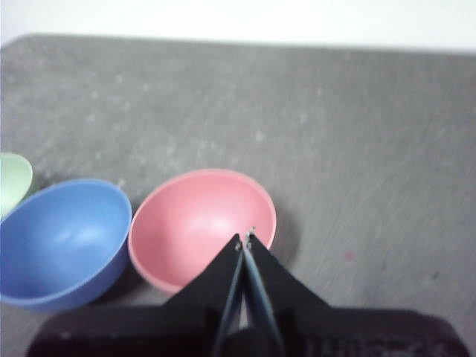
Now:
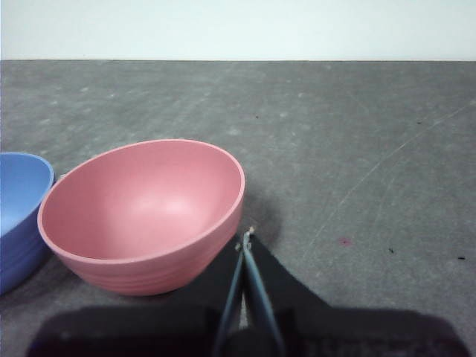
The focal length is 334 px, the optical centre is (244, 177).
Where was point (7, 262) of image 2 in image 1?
[108, 277]
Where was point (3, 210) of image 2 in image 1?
[85, 221]
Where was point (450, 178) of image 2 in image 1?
[441, 196]
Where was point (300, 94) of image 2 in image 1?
[319, 92]
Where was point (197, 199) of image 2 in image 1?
[235, 217]
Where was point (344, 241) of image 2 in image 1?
[349, 254]
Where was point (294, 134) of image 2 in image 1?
[312, 141]
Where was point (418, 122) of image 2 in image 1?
[424, 132]
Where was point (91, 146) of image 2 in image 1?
[138, 149]
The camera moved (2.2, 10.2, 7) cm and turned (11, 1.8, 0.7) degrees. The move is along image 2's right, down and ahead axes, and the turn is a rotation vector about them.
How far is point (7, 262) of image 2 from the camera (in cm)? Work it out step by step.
Same point in image 1: (108, 277)
Lens distortion: small
With the camera's turn undone = (108, 277) rotated by (-11, -1.8, -0.7) degrees = (85, 356)
Disparity in y = 356 - 262 = 94 px
Pixels from centre = 356 - 177 = 179 px
Depth = (focal length * move down - pixels from centre * move ahead) / disparity = (334 * 10.2 - 179 * 7) / 94 = (3406.8 - 1253) / 94 = 2153.8 / 94 = 22.9 cm
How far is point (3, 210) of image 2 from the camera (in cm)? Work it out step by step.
Same point in image 1: (85, 221)
Lens distortion: small
With the camera's turn undone = (85, 221) rotated by (-11, -1.8, -0.7) degrees = (65, 292)
Disparity in y = 292 - 210 = 82 px
Pixels from centre = 292 - 177 = 115 px
Depth = (focal length * move down - pixels from centre * move ahead) / disparity = (334 * 10.2 - 115 * 7) / 82 = (3406.8 - 805) / 82 = 2601.8 / 82 = 31.7 cm
